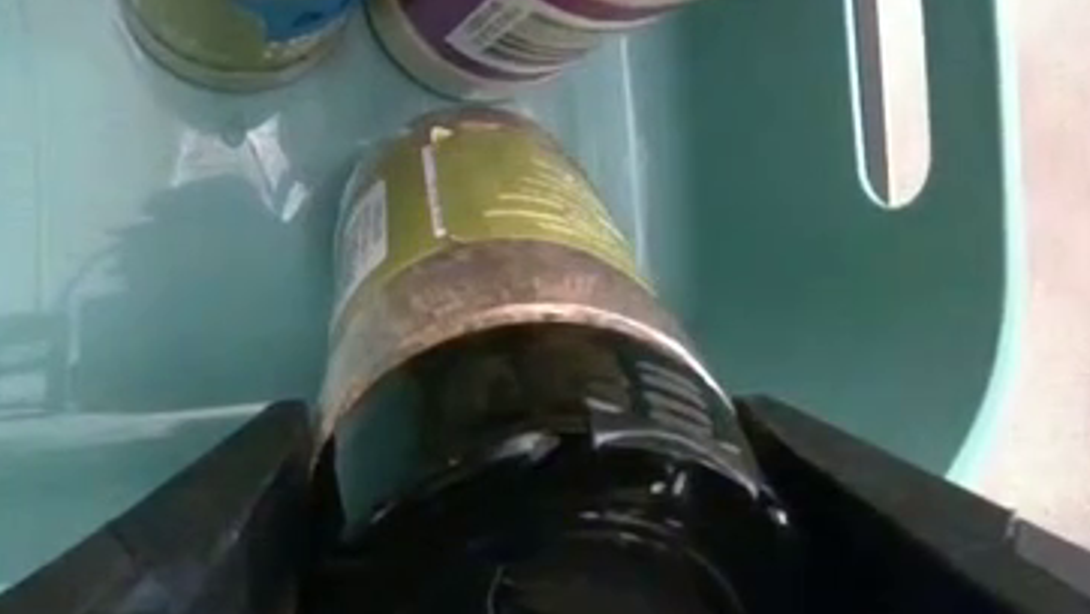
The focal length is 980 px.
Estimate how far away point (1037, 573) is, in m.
0.067
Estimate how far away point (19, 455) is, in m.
0.182
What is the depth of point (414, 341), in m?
0.093
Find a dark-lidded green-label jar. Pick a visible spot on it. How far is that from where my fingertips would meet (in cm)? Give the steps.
Where the fingertips would meet: pixel (507, 456), depth ≈ 10.9 cm
Dark-lidded green-label jar: pixel (507, 410), depth ≈ 7.9 cm
Forward = object depth - fingertip depth = 7.9 - 10.9 = -3.0 cm
Right of the fingertips ≈ -0.3 cm
Down from the fingertips ≈ -0.9 cm
Distance = √(forward² + right² + down²) = √((-3.0)² + (-0.3)² + (-0.9)²) = 3.1 cm
